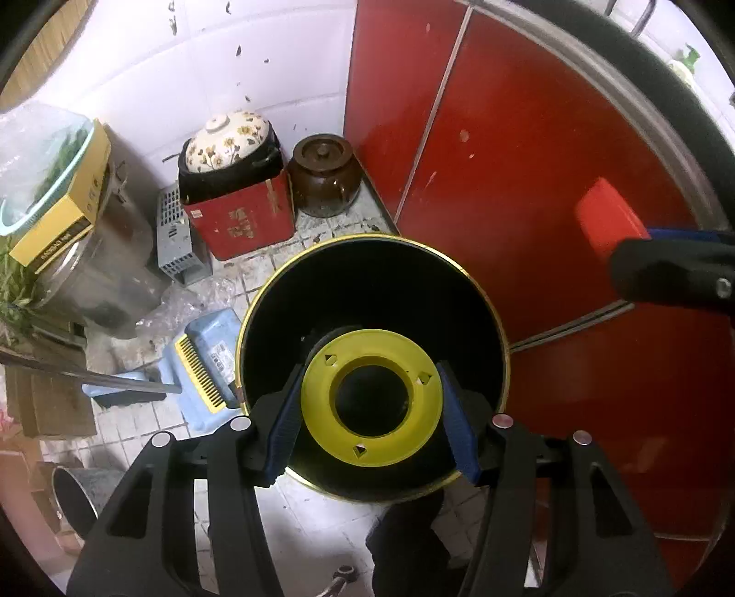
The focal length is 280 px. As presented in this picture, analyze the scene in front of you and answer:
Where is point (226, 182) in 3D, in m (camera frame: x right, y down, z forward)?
(-0.312, -0.255, 0.527)

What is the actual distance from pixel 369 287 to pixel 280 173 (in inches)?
15.66

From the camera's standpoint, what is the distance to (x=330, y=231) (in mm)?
836

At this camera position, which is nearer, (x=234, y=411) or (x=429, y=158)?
(x=429, y=158)

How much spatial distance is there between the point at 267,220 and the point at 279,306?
49.0cm

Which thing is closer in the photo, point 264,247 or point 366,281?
point 366,281

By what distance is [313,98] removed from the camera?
25.74 inches

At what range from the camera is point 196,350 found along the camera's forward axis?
0.615 m

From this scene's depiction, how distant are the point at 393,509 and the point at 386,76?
3.232 feet

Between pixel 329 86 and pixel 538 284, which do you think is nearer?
pixel 538 284

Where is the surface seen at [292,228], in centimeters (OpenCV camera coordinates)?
(-21.8, -20.0, 77.0)

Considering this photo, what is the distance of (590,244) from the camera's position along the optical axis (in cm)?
23.5

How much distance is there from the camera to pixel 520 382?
0.440 meters

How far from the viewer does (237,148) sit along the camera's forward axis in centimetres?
50.3

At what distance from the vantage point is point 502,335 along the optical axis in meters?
0.242

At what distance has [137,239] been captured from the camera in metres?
0.535

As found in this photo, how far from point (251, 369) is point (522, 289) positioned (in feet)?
1.208
